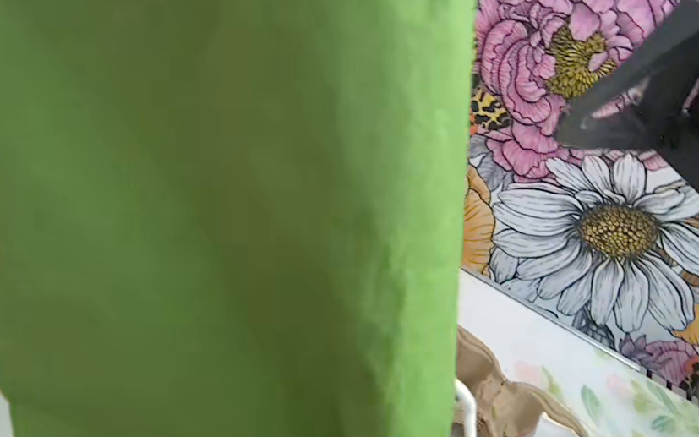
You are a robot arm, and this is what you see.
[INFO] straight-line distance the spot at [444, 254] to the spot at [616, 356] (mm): 838
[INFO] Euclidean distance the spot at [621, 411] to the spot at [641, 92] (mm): 584
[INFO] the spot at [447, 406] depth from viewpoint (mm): 93
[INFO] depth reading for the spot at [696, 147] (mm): 245
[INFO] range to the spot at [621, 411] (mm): 696
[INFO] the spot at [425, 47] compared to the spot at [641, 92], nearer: spot at [425, 47]
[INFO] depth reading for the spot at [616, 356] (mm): 807
